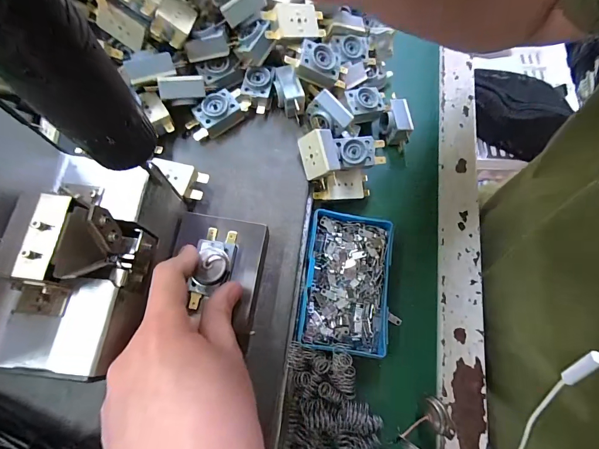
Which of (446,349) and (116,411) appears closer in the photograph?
(116,411)

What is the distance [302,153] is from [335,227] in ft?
0.24

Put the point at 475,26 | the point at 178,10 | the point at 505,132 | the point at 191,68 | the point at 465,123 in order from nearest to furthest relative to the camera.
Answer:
1. the point at 475,26
2. the point at 178,10
3. the point at 191,68
4. the point at 465,123
5. the point at 505,132

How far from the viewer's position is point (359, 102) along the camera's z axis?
12.35 inches

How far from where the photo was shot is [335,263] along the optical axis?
0.29m

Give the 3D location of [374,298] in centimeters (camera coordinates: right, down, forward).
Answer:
(6.5, 6.4, 28.8)

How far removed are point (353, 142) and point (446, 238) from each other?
0.13 m

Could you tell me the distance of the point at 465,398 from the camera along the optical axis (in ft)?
0.89

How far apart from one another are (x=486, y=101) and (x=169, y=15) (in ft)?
1.67

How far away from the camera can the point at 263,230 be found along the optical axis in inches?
10.09

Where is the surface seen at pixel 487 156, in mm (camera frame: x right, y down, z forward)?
(344, -125, 601)

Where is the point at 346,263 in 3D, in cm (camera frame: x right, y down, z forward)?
(4.2, 3.5, 29.6)

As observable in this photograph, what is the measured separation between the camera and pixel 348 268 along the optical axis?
29.5 centimetres

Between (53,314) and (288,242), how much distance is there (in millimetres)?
163

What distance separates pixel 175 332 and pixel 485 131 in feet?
1.93

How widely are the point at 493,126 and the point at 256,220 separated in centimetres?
47.9

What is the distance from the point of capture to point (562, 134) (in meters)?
0.30

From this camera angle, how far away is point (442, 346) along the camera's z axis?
0.930 ft

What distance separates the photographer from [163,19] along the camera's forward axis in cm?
26.4

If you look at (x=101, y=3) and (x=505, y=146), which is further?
(x=505, y=146)

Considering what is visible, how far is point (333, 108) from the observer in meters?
0.29

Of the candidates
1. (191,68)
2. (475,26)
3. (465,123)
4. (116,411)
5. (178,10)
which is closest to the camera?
(116,411)

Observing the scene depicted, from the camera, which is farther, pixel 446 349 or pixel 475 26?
pixel 446 349
